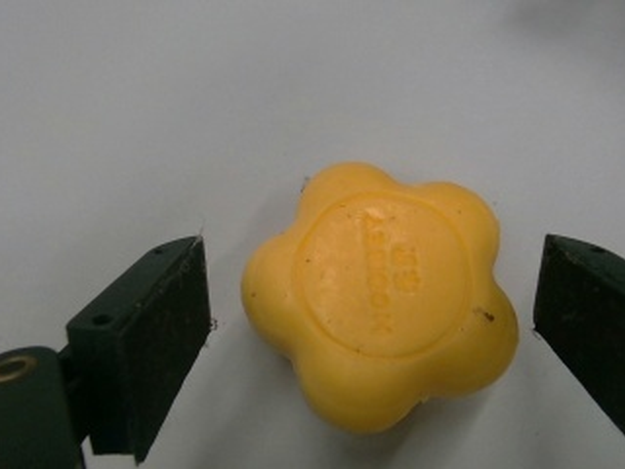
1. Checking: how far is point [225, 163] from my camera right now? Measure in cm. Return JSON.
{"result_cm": 15}
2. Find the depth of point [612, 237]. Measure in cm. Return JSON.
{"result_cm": 13}
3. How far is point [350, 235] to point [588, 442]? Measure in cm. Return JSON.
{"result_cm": 9}
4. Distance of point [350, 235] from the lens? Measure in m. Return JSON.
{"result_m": 0.10}
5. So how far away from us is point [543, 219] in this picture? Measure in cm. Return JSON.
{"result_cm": 13}
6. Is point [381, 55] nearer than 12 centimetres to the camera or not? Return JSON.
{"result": false}
